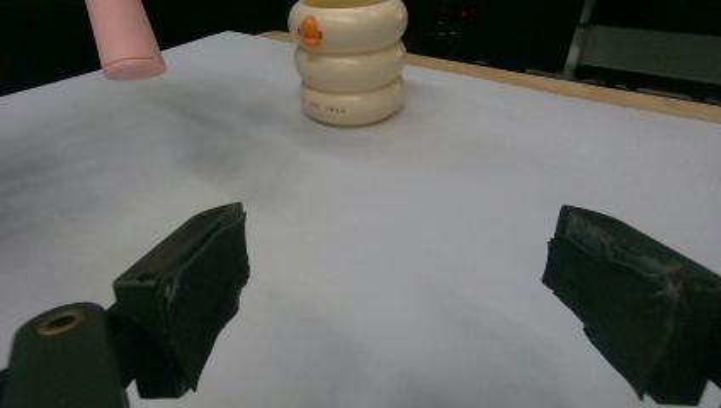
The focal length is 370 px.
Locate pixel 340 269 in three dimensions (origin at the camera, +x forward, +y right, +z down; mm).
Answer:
(209, -11, 37)

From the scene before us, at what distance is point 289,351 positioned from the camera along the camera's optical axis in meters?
0.172

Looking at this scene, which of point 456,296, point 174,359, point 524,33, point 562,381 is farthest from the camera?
point 524,33

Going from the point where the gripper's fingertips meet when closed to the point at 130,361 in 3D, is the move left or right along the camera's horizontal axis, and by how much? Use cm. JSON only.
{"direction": "left", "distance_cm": 5.0}

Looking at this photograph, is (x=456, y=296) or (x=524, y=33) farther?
(x=524, y=33)

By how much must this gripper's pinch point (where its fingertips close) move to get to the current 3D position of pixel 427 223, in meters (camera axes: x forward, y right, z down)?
(0.123, 0.034, 0.006)

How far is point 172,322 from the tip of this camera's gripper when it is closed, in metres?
0.066

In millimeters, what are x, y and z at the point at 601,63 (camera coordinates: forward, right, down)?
(1466, 963, -558)

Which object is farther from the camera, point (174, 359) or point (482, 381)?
point (482, 381)

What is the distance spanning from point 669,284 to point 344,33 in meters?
0.273

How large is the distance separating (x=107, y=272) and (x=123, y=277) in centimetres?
18.9

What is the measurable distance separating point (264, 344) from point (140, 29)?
0.592ft

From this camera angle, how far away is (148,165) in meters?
0.306

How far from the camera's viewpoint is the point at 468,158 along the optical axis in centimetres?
29.2

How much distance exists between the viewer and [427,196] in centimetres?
25.7

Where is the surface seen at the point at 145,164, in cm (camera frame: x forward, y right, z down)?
(30.8, -18.0, -3.3)

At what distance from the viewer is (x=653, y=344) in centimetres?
6.5

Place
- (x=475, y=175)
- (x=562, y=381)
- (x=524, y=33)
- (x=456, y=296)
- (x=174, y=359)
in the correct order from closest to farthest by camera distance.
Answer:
1. (x=174, y=359)
2. (x=562, y=381)
3. (x=456, y=296)
4. (x=475, y=175)
5. (x=524, y=33)

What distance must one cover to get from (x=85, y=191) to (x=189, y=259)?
279mm

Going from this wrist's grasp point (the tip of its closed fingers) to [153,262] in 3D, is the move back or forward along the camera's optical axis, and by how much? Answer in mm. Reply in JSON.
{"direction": "back", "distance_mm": 46}

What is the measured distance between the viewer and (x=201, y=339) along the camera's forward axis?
0.234ft

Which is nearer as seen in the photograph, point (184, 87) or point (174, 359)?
point (174, 359)

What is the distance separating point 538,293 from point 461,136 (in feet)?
0.543

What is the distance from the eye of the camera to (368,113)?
0.329 meters

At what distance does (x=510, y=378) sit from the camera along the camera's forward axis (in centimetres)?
15.7

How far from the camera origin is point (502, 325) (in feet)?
0.581

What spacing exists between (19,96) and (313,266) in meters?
0.481
